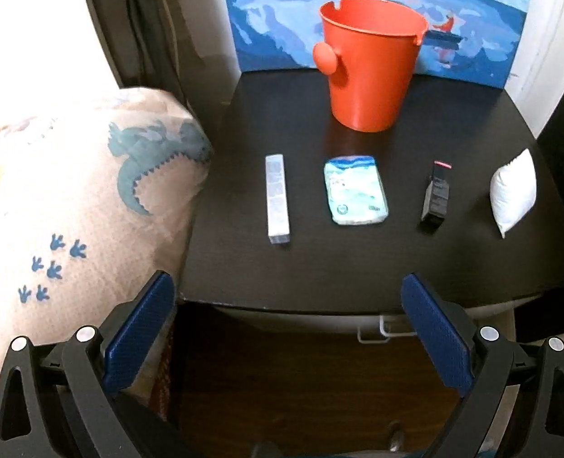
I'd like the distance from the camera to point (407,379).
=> Point (407,379) has a depth from the camera of 595 millimeters.
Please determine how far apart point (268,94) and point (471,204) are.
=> Measured in 3D, the distance from point (268,94) to point (471,204) is 316 millimeters.
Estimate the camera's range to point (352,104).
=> From the look of it, point (352,104) is 293 millimeters from the camera.
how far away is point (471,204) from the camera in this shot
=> In this image, the depth of point (471,204) is roughly 267 millimeters.
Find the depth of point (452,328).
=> The depth of point (452,328) is 71 millimeters.
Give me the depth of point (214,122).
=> From the viewpoint of this photo, point (214,122) is 574 millimeters away.
